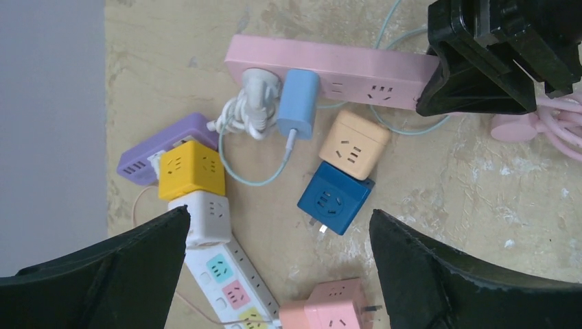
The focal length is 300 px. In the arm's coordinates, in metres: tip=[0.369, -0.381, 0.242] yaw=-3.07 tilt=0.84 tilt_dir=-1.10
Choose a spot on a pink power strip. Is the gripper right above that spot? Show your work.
Pink power strip: pixel (375, 77)
Spot straight below the gripper: (349, 178)
Gap right in the picture ≈ 0.031 m
Gap up in the picture ≈ 0.085 m
Picture right, in the arm's axes = (cos(yaw), sin(yaw)) = (cos(-3.07), sin(-3.07)) = (-0.997, -0.072)
Picture up, in the arm's axes = (-sin(yaw), cos(yaw)) = (0.072, -0.997)
Move = gap right × picture right + gap up × picture up = 0.031 × (-0.997, -0.072) + 0.085 × (0.072, -0.997) = (-0.025, -0.087) m
Target = tip + move = (0.369, -0.381) + (-0.025, -0.087) = (0.344, -0.468) m
Length of the move = √((-0.025)² + (-0.087)²) = 0.091 m
Lined up (within 0.02 m)? 0.091 ≥ 0.02, so no
